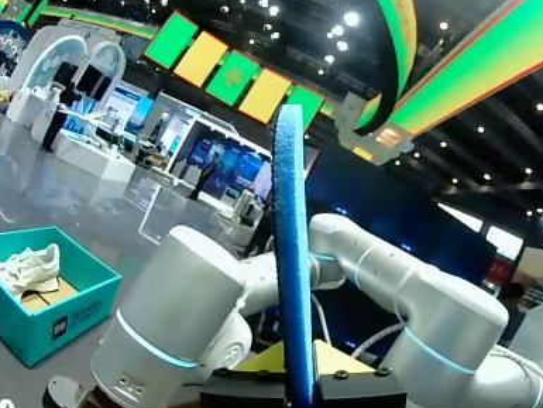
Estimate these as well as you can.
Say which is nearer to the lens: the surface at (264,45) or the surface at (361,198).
the surface at (361,198)

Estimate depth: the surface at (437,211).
2.14 m

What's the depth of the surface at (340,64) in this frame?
6.79 m

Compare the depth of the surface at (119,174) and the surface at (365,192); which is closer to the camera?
the surface at (365,192)

